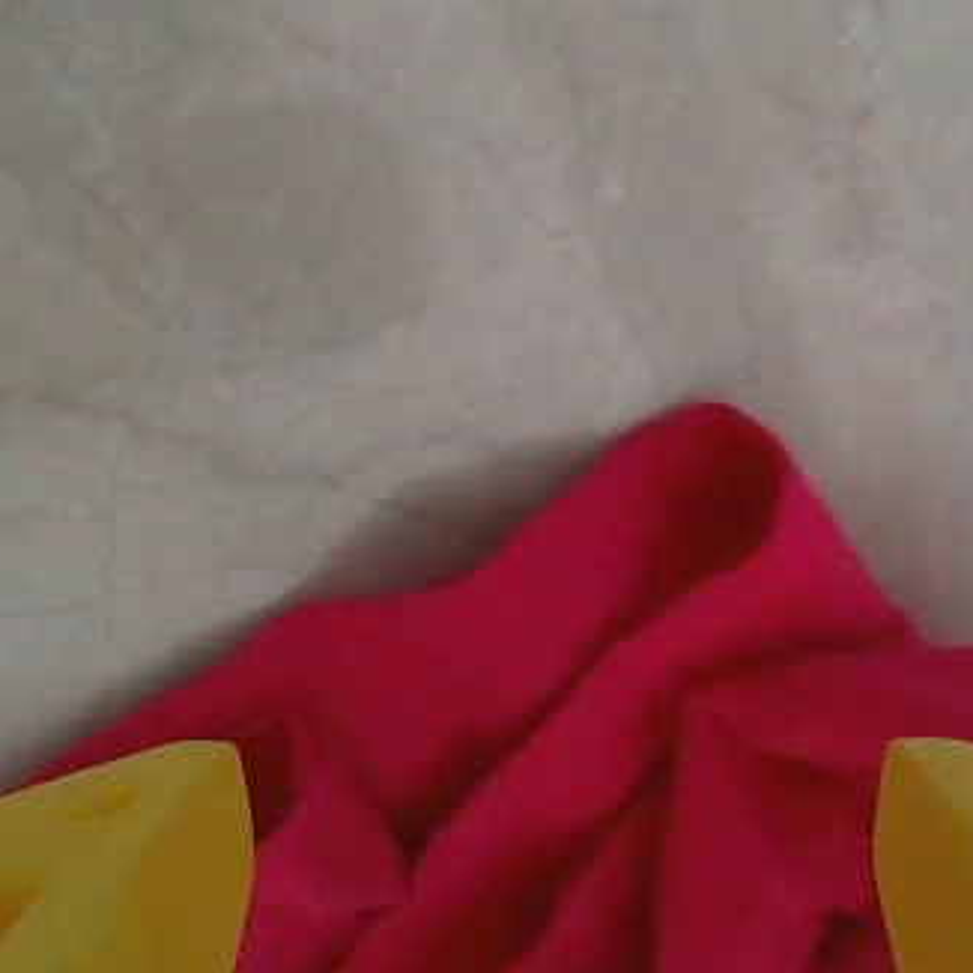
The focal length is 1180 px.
Query: Are my fingertips within 160 mm of the shirt seen at (661, 684)?
Result: Yes
